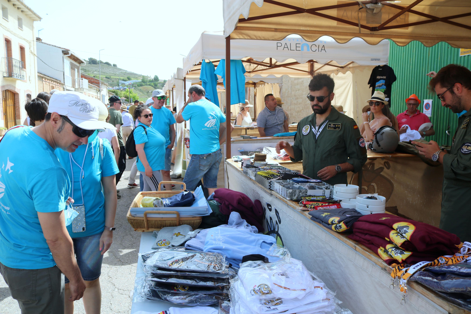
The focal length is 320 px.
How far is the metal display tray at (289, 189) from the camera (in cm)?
219.9
